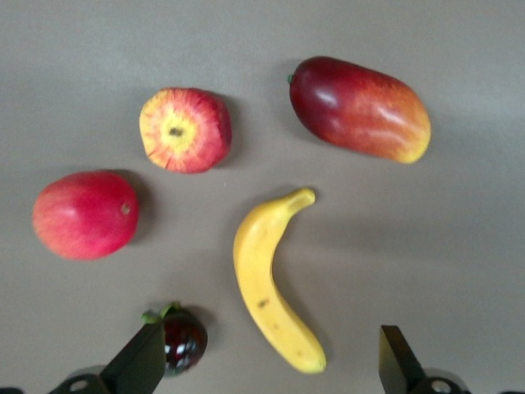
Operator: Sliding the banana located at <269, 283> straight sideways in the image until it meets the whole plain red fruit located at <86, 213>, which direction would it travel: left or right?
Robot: left
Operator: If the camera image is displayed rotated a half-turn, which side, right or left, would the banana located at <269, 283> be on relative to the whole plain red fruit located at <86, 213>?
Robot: left
